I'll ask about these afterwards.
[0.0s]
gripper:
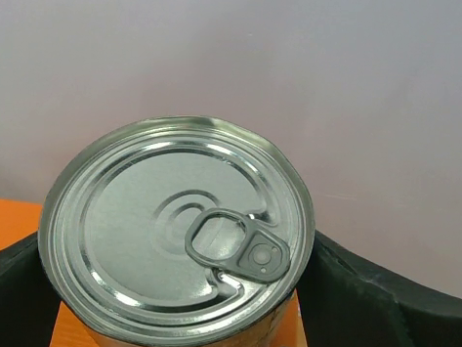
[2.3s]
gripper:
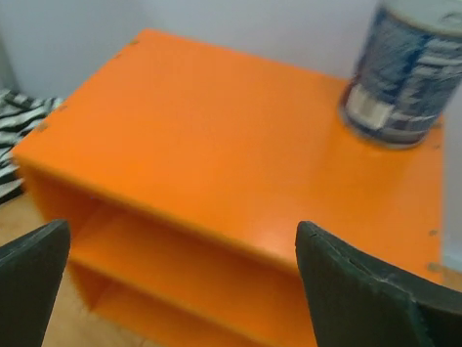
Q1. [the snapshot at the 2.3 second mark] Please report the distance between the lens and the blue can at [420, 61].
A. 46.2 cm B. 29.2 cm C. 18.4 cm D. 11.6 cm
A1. B

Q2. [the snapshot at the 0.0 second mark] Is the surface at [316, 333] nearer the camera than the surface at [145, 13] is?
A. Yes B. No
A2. A

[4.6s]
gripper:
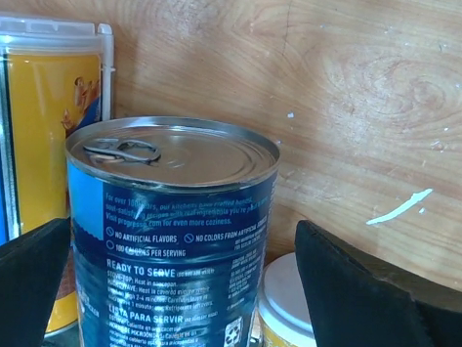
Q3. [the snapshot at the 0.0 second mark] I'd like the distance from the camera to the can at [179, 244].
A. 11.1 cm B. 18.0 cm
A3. A

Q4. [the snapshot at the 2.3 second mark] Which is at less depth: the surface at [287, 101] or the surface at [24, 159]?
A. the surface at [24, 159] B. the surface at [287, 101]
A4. A

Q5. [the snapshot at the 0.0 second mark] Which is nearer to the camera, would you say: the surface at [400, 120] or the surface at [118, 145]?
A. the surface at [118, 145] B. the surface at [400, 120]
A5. A

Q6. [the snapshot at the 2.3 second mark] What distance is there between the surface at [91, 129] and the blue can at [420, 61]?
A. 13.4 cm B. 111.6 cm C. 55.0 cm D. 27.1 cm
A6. D

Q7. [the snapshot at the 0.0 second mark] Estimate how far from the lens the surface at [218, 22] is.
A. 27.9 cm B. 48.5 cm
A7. A

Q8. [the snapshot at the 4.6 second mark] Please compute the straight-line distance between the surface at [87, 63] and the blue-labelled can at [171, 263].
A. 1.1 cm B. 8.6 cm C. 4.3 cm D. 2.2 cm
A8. B

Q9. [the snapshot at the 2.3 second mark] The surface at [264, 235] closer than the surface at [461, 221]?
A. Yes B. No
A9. A

